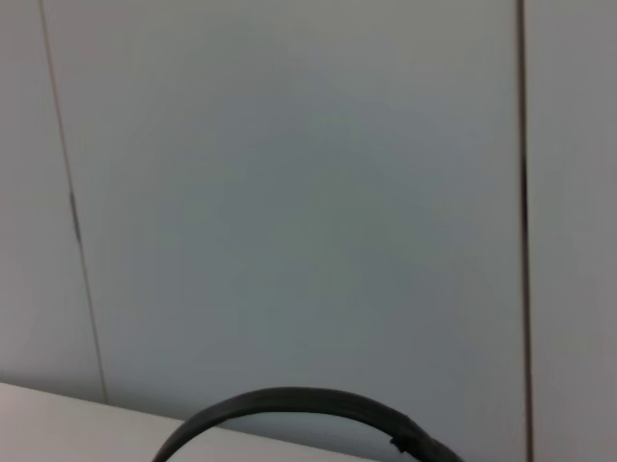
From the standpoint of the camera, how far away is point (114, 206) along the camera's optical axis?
1.734 feet

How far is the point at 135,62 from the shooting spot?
1.588 ft

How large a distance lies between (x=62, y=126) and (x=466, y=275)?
38.1cm

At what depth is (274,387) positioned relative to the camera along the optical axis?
49.2 cm

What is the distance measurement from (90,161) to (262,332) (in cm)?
22.1

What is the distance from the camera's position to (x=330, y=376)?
0.467 m

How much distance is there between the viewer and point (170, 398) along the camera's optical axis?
0.549 metres

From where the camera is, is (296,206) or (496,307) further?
(296,206)

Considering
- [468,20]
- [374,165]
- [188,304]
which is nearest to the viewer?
[468,20]

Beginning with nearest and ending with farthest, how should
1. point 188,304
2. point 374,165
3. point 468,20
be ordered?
1. point 468,20
2. point 374,165
3. point 188,304

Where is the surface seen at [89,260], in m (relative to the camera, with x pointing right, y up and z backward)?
(-0.214, -0.027, -0.557)

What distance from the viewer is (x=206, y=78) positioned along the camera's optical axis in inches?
18.00

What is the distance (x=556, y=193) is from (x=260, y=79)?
0.223m

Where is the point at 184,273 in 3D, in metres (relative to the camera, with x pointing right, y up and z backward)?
(-0.114, -0.036, -0.510)

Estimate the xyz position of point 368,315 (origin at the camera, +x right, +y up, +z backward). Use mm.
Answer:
(41, -63, -440)

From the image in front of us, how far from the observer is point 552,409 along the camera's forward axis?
1.293ft

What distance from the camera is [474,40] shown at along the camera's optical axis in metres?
0.364

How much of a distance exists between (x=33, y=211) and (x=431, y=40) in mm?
414

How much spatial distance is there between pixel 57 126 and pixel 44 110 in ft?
0.065

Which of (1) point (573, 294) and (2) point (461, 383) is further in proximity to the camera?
(2) point (461, 383)

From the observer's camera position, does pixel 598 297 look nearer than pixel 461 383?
Yes

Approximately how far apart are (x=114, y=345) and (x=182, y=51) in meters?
0.287

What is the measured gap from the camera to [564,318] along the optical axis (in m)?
0.377
